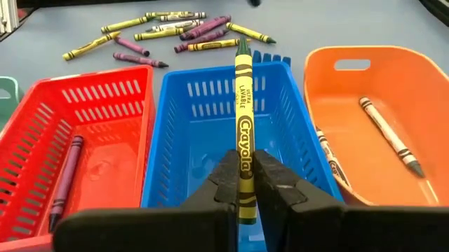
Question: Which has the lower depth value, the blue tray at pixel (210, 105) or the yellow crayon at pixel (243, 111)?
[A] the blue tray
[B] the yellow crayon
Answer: B

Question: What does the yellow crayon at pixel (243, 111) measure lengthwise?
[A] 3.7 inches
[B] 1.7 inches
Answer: A

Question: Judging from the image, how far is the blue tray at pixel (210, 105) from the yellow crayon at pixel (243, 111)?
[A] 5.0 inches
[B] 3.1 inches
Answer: A

